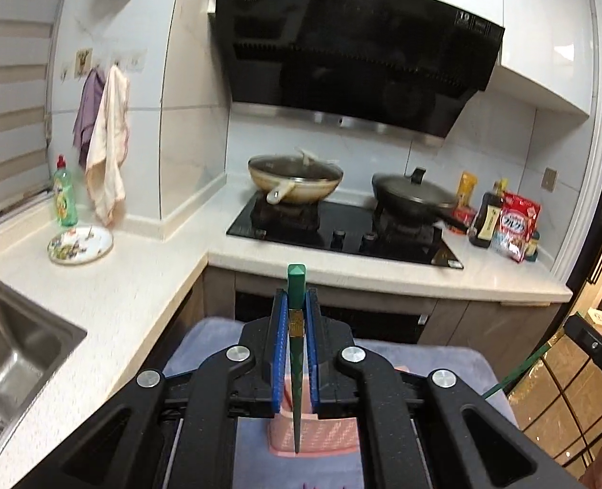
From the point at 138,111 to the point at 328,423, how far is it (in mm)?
767

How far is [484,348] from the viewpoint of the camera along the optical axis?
2.930 feet

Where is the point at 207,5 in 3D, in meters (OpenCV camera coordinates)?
(-0.284, -0.710, 0.632)

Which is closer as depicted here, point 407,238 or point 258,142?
point 407,238

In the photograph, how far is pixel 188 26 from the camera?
586mm

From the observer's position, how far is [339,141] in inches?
46.13

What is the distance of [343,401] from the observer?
0.07 metres

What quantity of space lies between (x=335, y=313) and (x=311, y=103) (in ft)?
2.50

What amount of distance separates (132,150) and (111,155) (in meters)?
0.06

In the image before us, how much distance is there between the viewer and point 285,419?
1.000 feet

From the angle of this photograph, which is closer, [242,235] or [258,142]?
[242,235]

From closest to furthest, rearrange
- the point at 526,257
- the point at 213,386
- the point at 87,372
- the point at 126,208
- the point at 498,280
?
1. the point at 213,386
2. the point at 87,372
3. the point at 126,208
4. the point at 498,280
5. the point at 526,257

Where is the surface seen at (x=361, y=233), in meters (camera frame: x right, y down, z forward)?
(0.205, -0.035, 0.987)

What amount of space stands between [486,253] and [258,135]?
41.89 inches

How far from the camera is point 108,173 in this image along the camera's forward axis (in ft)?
2.07

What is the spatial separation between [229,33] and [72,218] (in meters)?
0.76

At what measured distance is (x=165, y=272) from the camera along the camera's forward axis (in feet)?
2.08

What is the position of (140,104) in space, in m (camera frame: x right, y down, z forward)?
(-0.407, -0.346, 0.597)

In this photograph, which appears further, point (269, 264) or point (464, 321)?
point (464, 321)

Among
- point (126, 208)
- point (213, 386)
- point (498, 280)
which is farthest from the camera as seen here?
point (498, 280)

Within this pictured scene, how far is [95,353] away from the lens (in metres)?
0.39

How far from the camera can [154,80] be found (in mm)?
570

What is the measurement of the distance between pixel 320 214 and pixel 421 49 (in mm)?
686
